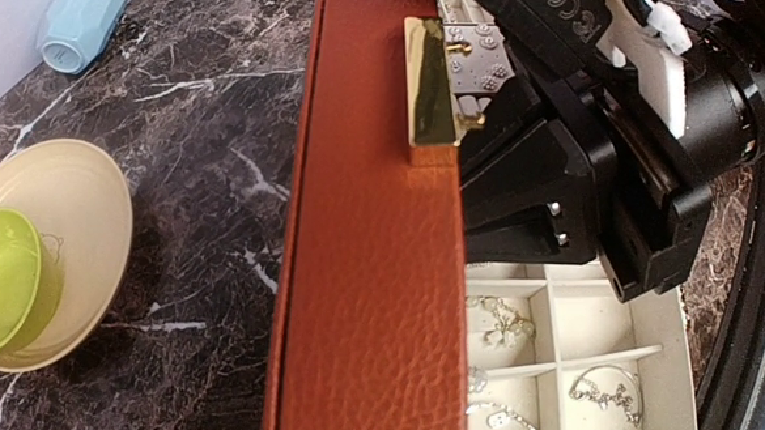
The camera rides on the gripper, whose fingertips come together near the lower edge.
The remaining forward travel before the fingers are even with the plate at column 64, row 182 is 24.1 cm.
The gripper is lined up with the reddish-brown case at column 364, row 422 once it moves 0.0 cm to the right and 3.4 cm up.
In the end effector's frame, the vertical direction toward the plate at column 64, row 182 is down.
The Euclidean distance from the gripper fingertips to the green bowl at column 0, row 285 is 33.3 cm.
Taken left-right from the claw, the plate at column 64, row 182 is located 24.3 cm to the left.
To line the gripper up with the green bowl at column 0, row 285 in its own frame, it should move 27.7 cm to the left and 9.5 cm down.
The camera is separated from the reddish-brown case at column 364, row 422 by 5.6 cm.
